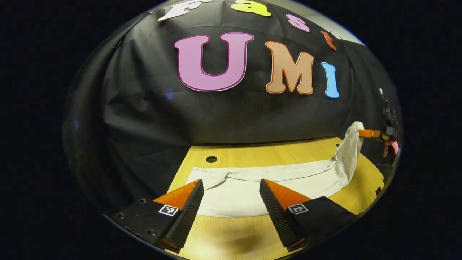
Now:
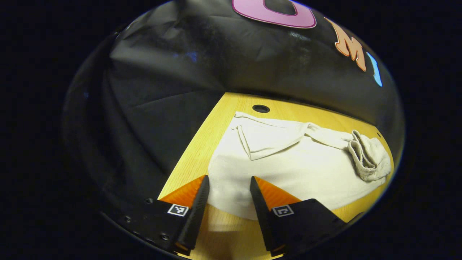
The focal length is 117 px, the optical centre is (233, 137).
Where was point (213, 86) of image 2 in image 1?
[181, 144]
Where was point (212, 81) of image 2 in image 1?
[180, 140]
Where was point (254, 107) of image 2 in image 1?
[207, 158]
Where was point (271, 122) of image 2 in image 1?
[214, 170]
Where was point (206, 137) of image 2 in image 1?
[178, 183]
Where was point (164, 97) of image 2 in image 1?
[151, 153]
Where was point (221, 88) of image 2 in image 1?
[187, 144]
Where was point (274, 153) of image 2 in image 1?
[208, 189]
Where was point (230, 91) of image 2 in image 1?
[195, 145]
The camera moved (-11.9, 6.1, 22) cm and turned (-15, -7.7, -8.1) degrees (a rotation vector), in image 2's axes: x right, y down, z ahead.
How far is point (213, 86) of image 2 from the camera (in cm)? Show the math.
In image 1: (181, 144)
Lens distortion: too large to triangulate
Estimated depth ≈ 40.1 cm
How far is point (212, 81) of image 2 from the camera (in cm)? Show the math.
In image 1: (180, 140)
Lens distortion: too large to triangulate
Estimated depth ≈ 38.4 cm
